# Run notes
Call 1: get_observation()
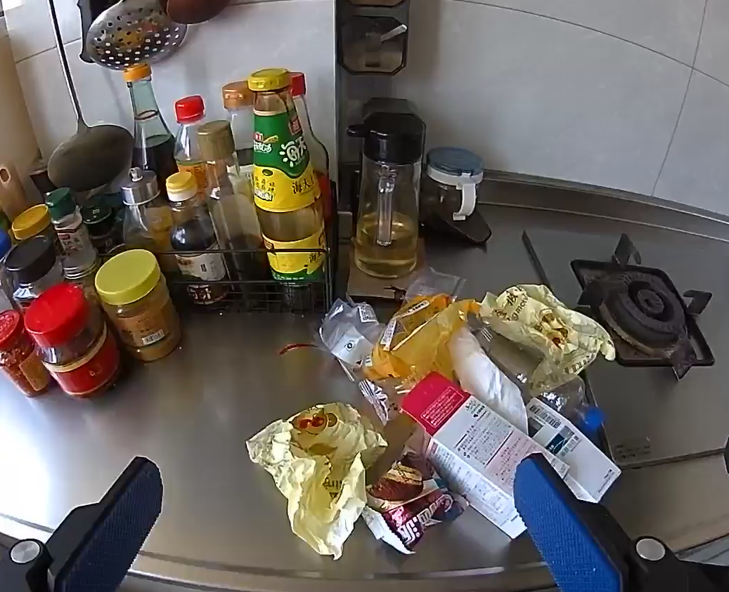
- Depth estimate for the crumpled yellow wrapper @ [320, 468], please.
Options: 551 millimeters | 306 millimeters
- 306 millimeters
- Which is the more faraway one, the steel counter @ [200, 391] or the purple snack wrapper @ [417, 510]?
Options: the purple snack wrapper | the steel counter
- the steel counter
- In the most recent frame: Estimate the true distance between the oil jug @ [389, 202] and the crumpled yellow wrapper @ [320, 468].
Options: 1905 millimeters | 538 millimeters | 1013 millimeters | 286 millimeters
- 286 millimeters
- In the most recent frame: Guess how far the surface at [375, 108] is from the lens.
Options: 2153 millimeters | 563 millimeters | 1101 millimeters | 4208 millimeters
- 563 millimeters
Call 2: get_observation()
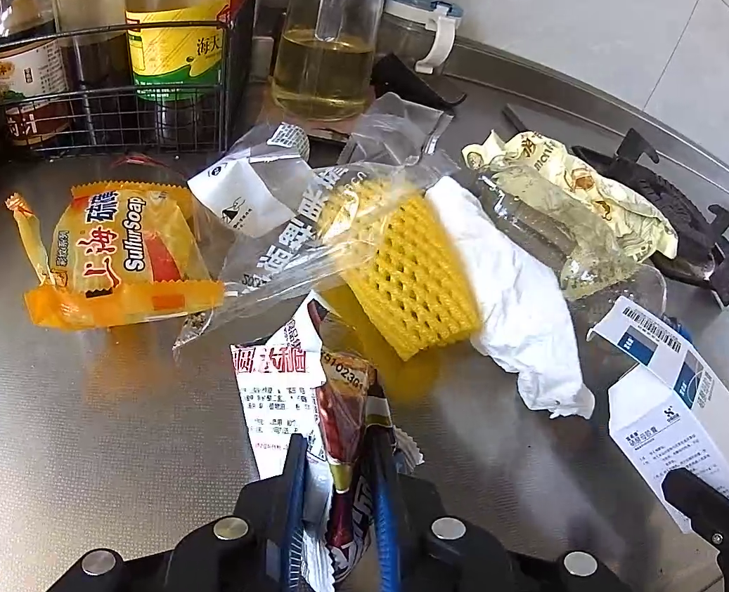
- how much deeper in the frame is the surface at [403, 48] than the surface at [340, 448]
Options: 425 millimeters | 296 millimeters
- 296 millimeters
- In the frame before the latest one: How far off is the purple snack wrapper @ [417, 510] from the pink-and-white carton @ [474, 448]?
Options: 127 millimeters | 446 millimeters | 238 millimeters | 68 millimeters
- 68 millimeters
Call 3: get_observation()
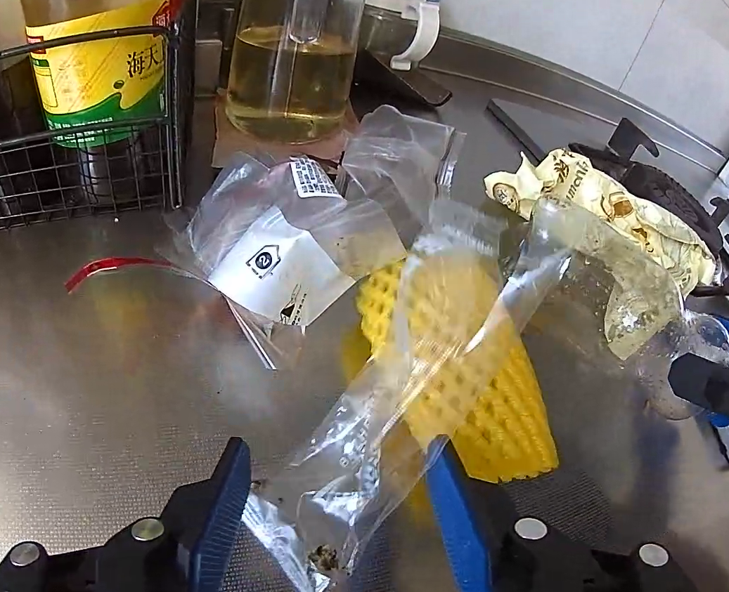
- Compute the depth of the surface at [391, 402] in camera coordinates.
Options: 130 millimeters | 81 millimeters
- 130 millimeters
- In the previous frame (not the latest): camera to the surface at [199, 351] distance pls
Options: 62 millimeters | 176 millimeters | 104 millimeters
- 176 millimeters
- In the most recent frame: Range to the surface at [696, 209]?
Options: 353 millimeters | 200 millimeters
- 353 millimeters
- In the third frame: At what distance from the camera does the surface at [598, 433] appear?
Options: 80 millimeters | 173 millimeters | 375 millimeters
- 173 millimeters
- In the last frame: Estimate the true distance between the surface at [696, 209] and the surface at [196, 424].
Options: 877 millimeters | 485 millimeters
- 485 millimeters
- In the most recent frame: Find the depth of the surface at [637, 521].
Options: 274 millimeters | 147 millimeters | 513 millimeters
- 147 millimeters
